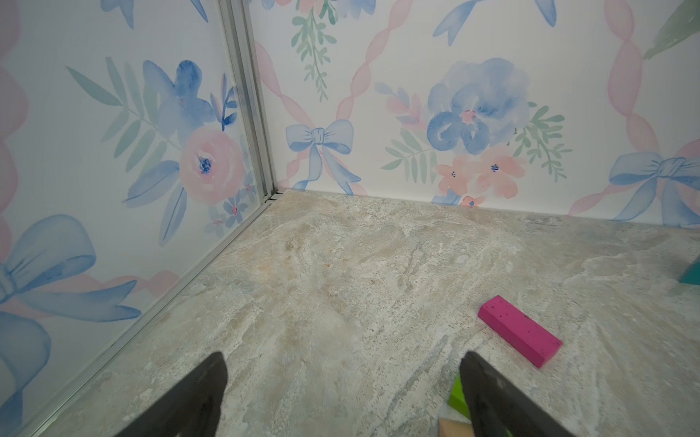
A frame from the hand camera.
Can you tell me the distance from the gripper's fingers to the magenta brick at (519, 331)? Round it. Looks like 21 cm.
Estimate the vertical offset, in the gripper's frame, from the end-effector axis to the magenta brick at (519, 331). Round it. The gripper should go 10 cm down.
